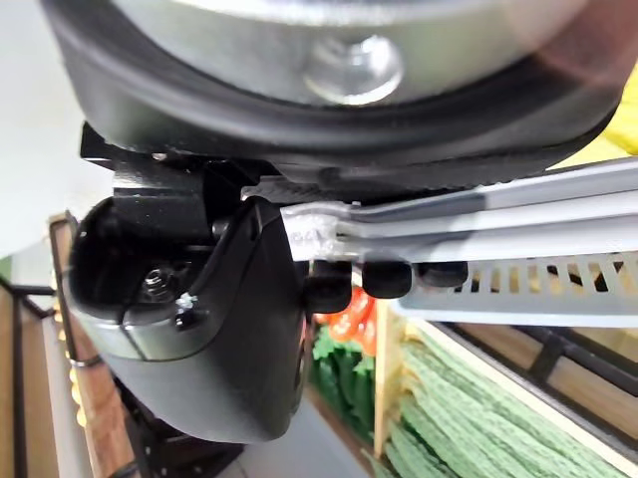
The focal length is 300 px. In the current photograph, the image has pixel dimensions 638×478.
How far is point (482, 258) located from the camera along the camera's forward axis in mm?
96

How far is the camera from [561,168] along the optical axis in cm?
7.6

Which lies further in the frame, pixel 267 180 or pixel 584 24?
pixel 267 180

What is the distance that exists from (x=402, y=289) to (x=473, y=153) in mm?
71

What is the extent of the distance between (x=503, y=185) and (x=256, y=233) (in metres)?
0.07

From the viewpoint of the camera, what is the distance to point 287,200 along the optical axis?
0.326ft

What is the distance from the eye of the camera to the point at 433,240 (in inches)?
3.79

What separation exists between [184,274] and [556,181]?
9.3 cm

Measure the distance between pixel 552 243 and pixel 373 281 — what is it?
0.06 metres

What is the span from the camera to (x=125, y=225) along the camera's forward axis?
2.19 inches

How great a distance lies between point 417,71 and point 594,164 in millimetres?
67

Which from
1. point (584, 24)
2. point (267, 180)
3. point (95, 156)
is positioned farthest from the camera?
point (267, 180)

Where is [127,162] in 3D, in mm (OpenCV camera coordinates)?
(-36, -15, 55)

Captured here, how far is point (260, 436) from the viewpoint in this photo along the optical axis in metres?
0.08

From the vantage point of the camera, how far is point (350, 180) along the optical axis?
2.57 inches

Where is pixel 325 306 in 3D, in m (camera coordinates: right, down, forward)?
(0.000, 0.022, 0.106)

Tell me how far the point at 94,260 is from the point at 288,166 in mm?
38

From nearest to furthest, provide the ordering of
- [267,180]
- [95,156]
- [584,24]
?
[584,24]
[95,156]
[267,180]

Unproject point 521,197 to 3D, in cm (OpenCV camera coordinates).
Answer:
(5.4, -1.3, 8.2)

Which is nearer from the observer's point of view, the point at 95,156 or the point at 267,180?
the point at 95,156

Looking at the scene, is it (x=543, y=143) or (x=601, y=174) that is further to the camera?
(x=601, y=174)

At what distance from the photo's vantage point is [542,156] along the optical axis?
0.06 meters

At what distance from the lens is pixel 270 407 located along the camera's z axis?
3.19 inches
